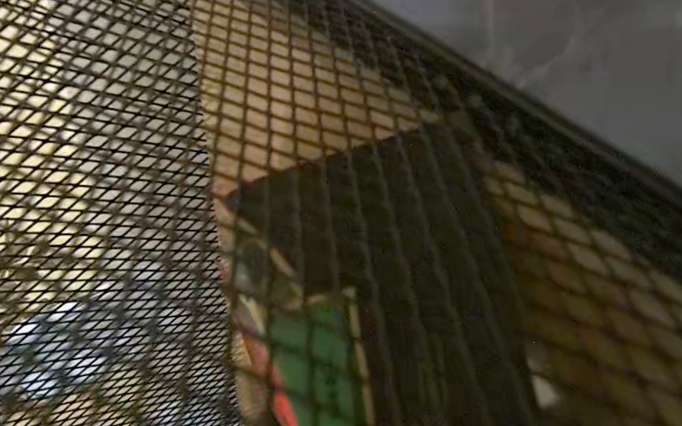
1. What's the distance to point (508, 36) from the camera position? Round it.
9 cm.
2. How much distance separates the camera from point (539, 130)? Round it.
9 cm.
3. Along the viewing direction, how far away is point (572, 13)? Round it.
8 cm.
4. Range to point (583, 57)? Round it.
8 cm.
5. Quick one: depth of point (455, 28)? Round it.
9 cm.
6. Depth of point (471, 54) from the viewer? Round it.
9 cm.
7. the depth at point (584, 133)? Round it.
8 cm.
